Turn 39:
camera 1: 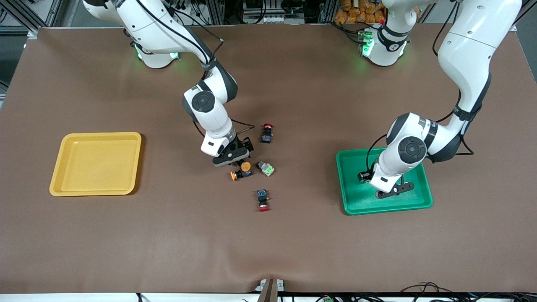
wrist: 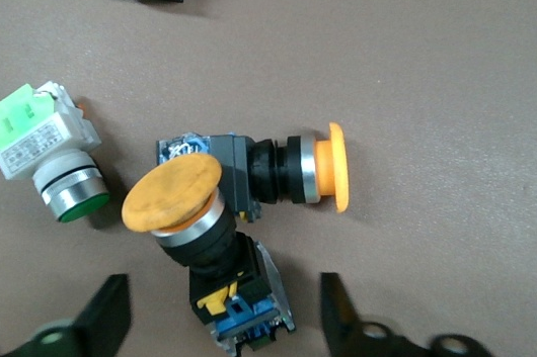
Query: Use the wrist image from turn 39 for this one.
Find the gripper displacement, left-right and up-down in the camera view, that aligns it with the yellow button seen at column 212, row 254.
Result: 0.3 centimetres to the left and 2.4 centimetres up to line up with the yellow button seen at column 212, row 254.
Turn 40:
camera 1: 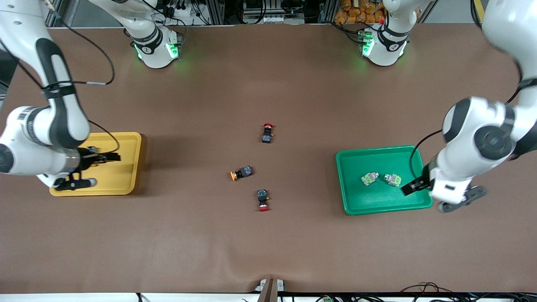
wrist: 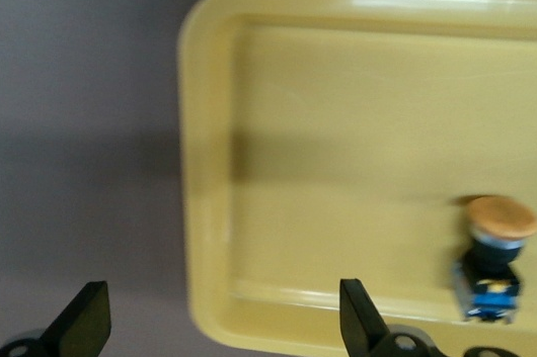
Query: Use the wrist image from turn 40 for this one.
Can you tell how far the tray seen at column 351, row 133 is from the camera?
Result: It's roughly 25.0 centimetres from the lens.
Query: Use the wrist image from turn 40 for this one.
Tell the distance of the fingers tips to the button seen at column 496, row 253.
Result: Roughly 17.8 centimetres.
